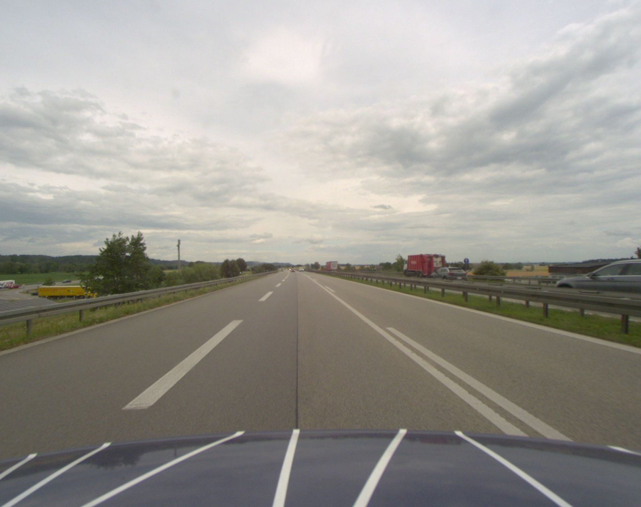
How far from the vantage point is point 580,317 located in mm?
8785

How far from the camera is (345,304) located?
13750mm

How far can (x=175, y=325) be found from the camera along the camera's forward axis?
30.6 feet

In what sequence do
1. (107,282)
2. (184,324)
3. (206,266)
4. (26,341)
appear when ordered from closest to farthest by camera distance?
(26,341)
(184,324)
(107,282)
(206,266)

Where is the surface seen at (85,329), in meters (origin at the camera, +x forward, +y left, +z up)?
(8.60, 6.89, -2.22)

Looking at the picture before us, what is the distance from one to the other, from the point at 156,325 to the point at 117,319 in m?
1.97

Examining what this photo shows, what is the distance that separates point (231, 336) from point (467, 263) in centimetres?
4251

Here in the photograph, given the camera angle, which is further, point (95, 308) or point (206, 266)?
point (206, 266)

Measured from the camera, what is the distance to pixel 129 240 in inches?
986

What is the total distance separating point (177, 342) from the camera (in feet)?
23.3

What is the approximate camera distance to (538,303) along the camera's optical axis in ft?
27.8

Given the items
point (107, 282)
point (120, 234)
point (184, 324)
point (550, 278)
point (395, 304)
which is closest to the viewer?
point (184, 324)

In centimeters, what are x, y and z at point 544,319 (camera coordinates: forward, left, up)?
(872, -588, -175)

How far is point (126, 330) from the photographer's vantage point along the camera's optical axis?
8.64 metres

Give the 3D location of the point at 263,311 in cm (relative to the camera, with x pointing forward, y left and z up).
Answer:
(1218, 227, -229)

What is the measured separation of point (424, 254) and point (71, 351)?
43066mm

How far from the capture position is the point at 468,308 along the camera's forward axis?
442 inches

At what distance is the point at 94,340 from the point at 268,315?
5.26m

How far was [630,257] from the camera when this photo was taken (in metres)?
49.1

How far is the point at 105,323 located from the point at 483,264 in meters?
71.4

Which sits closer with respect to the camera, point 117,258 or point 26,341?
point 26,341

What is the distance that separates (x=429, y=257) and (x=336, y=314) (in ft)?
116
